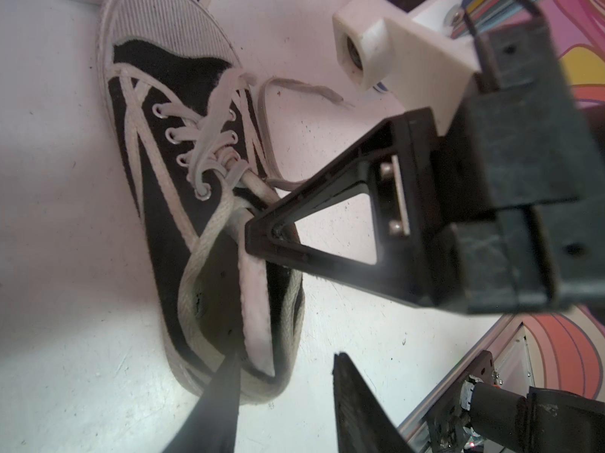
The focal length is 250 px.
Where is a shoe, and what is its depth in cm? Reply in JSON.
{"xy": [173, 79], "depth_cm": 14.7}
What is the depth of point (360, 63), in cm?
14.1
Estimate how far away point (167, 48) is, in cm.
15.0
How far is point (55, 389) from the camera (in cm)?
13.4
